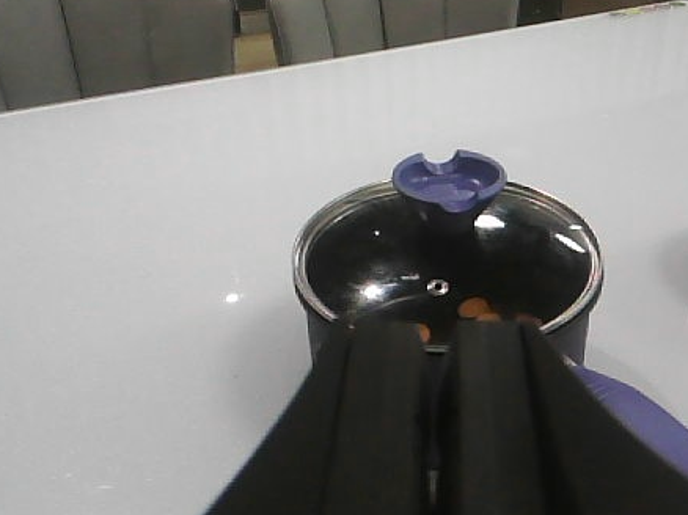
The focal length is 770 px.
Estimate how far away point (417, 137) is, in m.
0.772
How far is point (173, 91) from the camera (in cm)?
88.5
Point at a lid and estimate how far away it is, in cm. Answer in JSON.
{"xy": [371, 255], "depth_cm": 43.5}
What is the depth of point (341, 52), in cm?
134.5
